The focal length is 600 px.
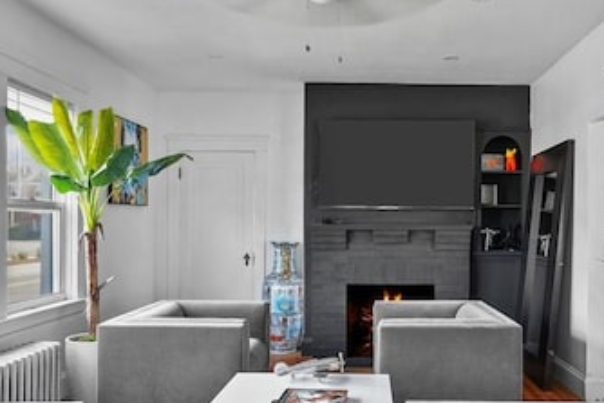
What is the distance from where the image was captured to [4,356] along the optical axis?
3.50 m

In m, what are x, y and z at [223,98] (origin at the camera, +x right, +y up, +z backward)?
(-0.77, 1.03, -6.32)

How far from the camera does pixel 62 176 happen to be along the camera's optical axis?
3980 mm

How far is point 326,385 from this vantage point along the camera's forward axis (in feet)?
9.46

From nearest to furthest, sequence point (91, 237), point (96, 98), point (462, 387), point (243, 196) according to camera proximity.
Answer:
point (462, 387)
point (91, 237)
point (96, 98)
point (243, 196)

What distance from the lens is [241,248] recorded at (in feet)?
20.4

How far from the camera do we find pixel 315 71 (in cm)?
543

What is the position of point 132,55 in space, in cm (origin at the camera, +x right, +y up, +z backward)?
(-132, 115, -509)

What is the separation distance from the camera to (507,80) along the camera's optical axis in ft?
18.1

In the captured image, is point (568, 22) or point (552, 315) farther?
point (552, 315)

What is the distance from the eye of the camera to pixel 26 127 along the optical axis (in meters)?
3.77

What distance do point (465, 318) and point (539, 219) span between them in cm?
199

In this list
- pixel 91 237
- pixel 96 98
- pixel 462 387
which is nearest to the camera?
pixel 462 387

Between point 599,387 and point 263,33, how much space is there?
11.4 feet

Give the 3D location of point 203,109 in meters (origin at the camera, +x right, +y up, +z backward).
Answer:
(-0.97, 0.92, -6.34)

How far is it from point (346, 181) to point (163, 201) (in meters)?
1.90

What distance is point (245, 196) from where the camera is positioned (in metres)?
6.23

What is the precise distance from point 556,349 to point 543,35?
2526mm

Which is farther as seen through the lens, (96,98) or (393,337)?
(96,98)

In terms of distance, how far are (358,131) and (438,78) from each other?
34.5 inches

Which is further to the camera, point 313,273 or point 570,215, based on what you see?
point 313,273

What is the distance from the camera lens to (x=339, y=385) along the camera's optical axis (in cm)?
290

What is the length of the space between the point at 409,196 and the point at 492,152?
3.27 ft
